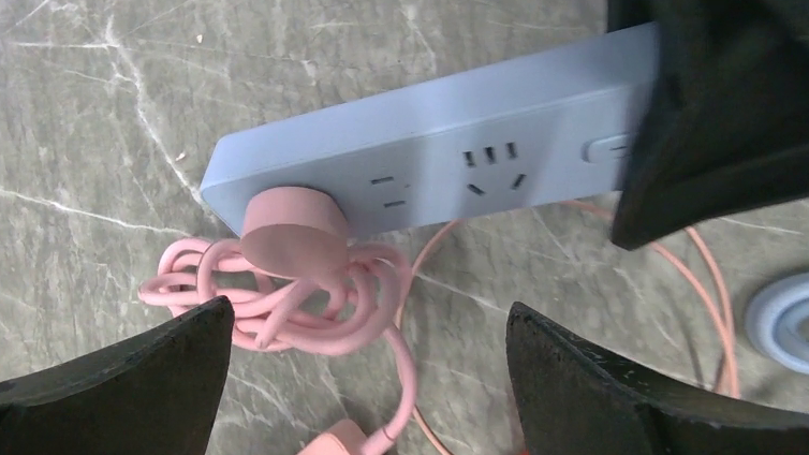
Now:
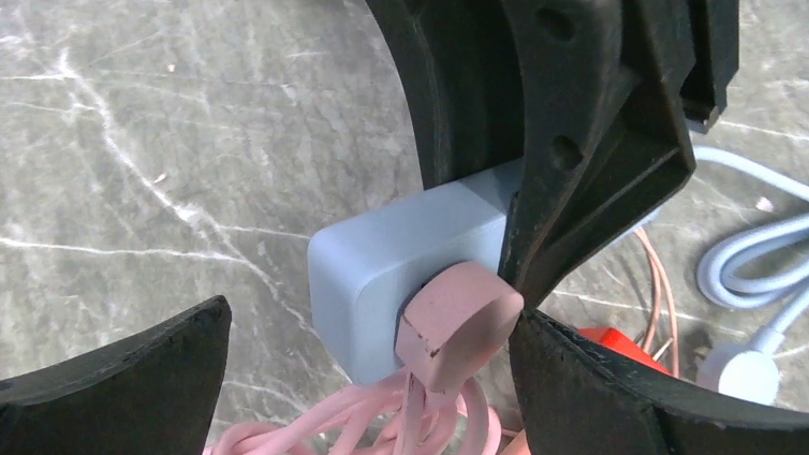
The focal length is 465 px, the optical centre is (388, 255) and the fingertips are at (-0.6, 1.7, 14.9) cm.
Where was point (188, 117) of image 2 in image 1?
[210, 93]
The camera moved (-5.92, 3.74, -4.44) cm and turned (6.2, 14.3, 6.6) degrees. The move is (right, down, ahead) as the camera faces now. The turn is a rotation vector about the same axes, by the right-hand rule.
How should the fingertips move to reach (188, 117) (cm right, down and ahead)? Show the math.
Same point in image 1: (210, 93)
Lens distortion: small
Corrected for the turn = (210, 93) rotated by (-6.2, -14.3, -6.6) degrees = (51, 159)
Shift in x = 51 - 188 = -137 px
Pixels from centre = 51 - 388 = -337 px
Depth = (focal length * move right - pixels from centre * move ahead) / shift = (465 * (-5.92) - (-337) * (-4.44)) / (-137) = (-2752.8 - 1496.28) / (-137) = -4249.08 / (-137) = 31.0 cm
Right of the camera = (x - centre x) * depth / focal length = (188 - 388) * 31.0 / 465 = -13.3 cm
Down from the camera = (y - centre y) * depth / focal length = (117 - 255) * 31.0 / 465 = -9.2 cm
Offset = (right, down, depth) - fingertips = (-13.3, -9.2, 31.0) - (-0.6, 1.7, 14.9) = (-12.7, -10.9, 16.1) cm
Between the fingers? no
